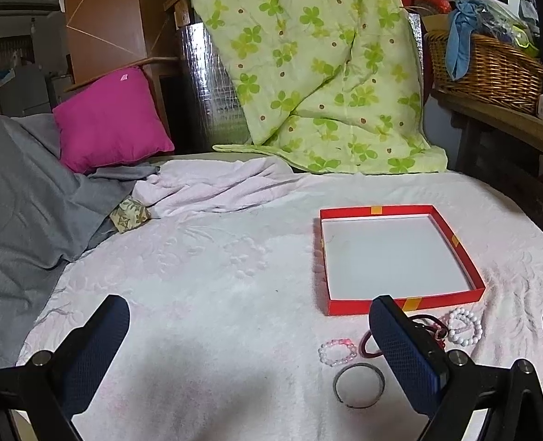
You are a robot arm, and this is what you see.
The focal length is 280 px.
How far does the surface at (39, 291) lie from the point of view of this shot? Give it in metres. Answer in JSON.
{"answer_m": 0.462}
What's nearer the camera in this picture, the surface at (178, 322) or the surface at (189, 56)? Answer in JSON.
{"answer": "surface at (178, 322)"}
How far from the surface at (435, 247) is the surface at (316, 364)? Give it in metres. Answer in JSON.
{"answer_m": 0.329}
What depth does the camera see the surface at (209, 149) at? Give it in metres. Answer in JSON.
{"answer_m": 1.226}
